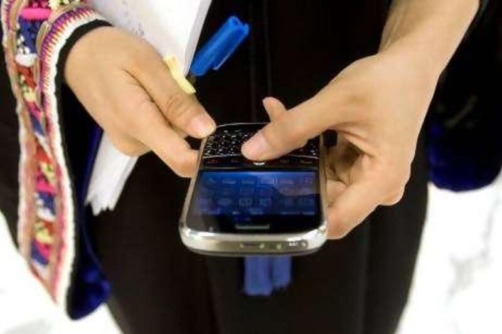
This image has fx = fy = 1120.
the blue pen near x=219, y=46 camera depth: 58cm.
the phone keyboard near x=240, y=137 size along longest axis: 6cm.
object width the smartphone near x=255, y=199: 7cm.
